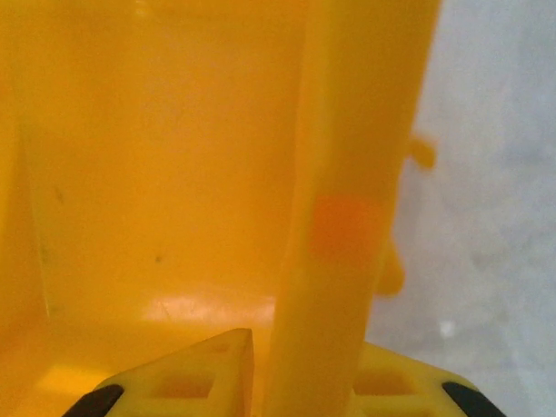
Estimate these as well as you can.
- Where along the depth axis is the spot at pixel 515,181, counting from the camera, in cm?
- About 10.2 centimetres
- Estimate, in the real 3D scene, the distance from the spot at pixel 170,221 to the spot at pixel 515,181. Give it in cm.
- About 10.7 centimetres
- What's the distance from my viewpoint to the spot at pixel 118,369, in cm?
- About 14.4 centimetres
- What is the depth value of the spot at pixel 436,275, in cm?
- About 11.6 centimetres
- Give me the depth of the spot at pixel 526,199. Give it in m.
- About 0.104 metres
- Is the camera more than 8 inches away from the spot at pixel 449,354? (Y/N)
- N
